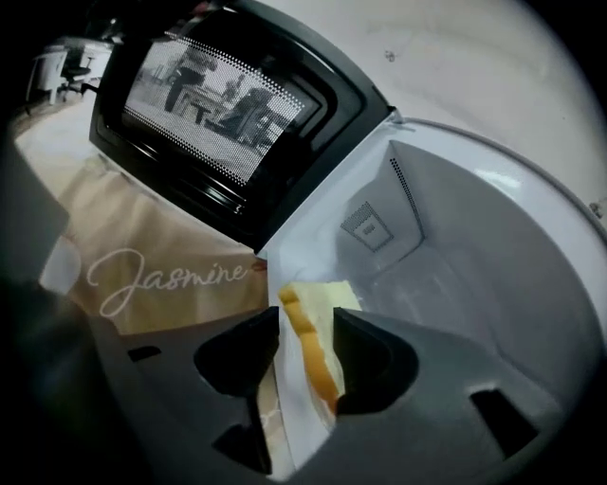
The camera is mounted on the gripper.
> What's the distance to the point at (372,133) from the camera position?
119 mm
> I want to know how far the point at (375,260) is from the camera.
314 mm
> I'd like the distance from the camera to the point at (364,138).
123 mm
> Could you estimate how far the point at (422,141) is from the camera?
94 mm
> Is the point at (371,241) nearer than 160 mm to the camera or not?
no
